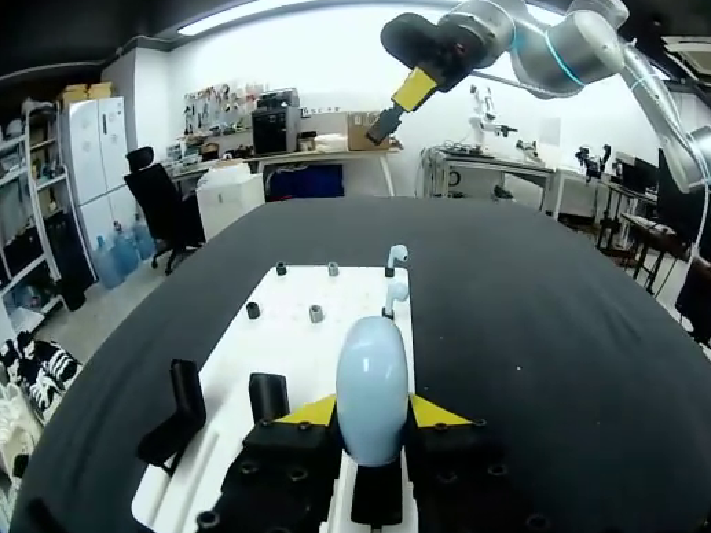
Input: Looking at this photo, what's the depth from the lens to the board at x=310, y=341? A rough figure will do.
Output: 0.22 m
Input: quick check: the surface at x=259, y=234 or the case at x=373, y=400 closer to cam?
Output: The case at x=373, y=400
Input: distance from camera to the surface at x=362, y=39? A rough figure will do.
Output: 2.38 m
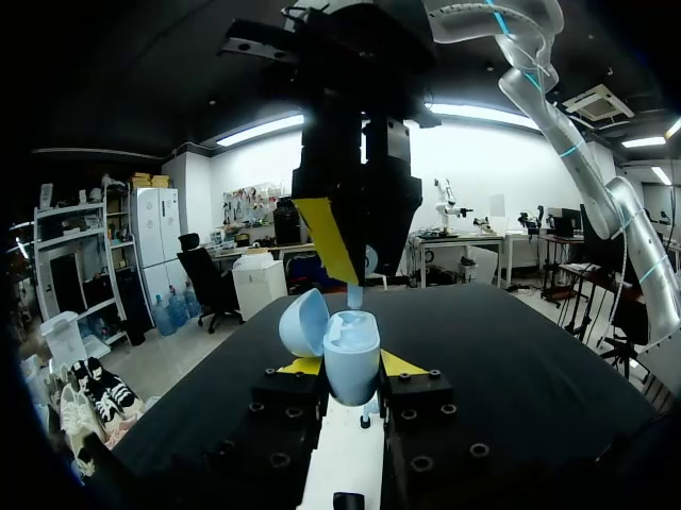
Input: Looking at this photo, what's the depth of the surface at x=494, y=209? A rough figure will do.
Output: 2.42 m
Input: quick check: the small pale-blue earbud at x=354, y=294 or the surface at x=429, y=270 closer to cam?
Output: The small pale-blue earbud at x=354, y=294
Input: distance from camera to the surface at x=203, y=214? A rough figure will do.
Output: 3.06 m
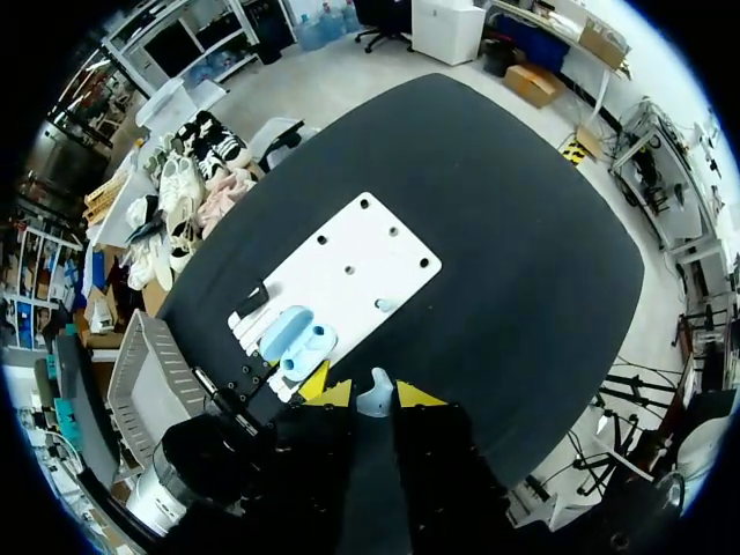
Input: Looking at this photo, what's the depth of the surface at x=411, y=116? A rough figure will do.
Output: 0.37 m
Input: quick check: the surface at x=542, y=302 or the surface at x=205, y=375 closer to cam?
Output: The surface at x=205, y=375
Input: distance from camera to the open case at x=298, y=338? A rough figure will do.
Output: 0.16 m
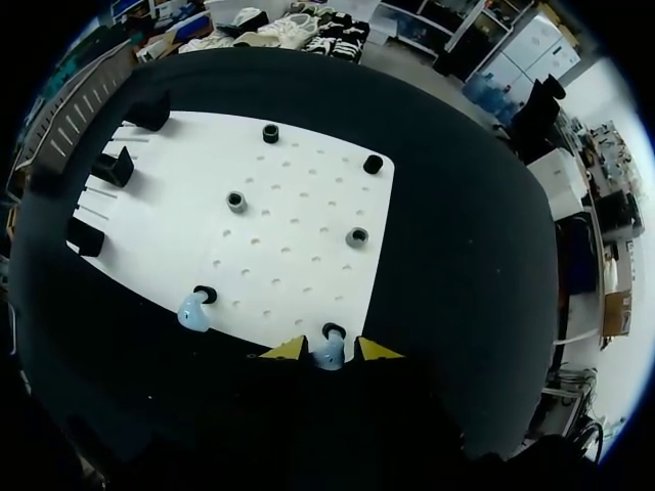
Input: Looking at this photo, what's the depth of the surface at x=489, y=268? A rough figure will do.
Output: 0.18 m
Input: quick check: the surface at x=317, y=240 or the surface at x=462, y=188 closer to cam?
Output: The surface at x=317, y=240
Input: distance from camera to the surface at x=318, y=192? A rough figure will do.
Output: 0.14 m
